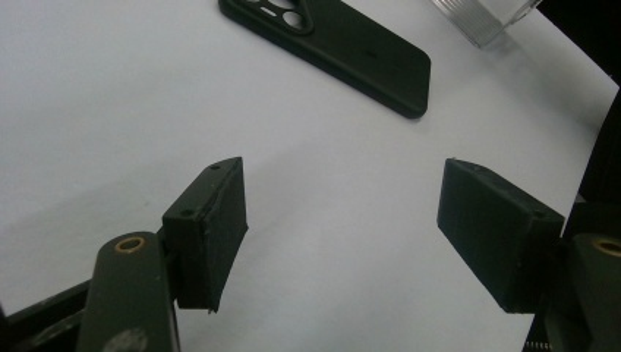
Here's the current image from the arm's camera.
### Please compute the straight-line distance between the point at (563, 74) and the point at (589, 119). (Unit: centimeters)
Around 6.8 cm

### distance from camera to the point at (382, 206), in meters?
Around 0.190 m

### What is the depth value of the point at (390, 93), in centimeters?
Around 22.5 cm

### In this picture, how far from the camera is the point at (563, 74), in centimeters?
Around 39.1 cm

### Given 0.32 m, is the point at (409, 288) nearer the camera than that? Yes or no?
Yes

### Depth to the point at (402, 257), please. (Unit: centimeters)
Around 17.9 cm

